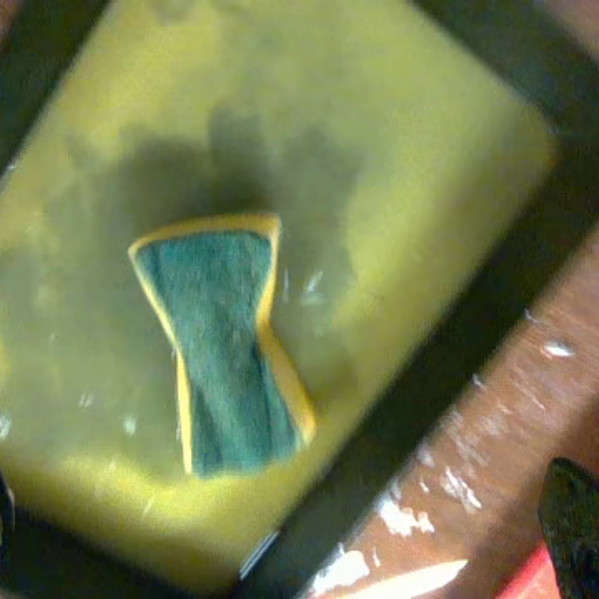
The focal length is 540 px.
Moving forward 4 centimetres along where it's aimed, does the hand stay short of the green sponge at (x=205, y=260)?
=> Yep
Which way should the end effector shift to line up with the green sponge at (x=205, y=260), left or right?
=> left
